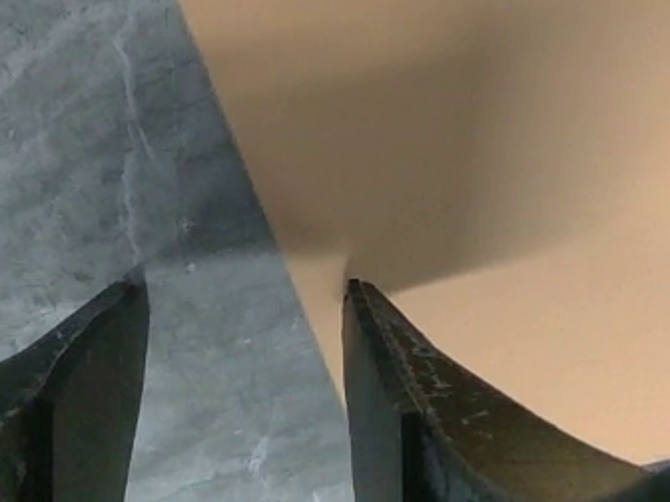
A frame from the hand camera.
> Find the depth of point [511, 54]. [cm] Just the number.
12.9
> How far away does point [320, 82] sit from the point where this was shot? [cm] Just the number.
12.7
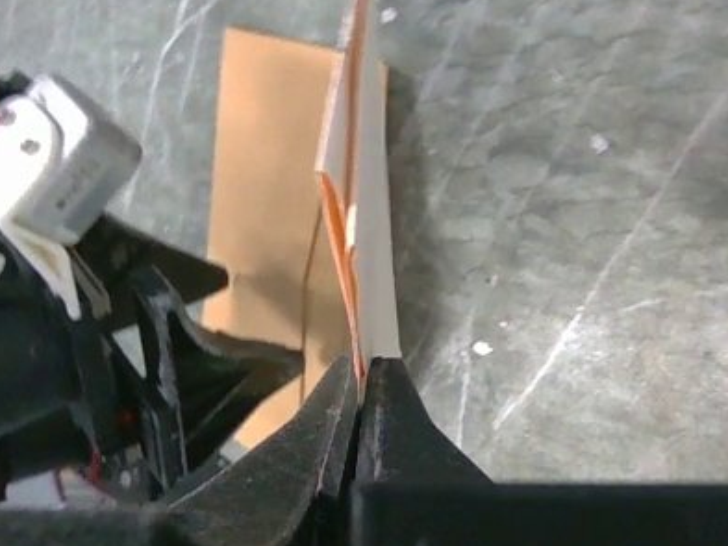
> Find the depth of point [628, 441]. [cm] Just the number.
28.0
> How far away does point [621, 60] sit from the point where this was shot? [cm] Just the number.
26.3
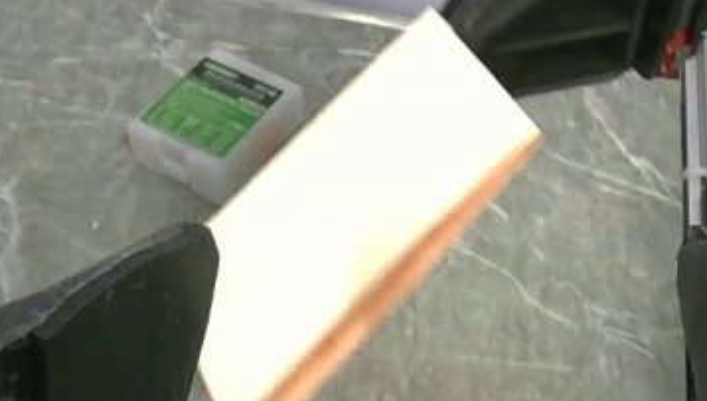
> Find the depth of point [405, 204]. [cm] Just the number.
22.2
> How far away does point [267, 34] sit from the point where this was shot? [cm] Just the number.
78.2
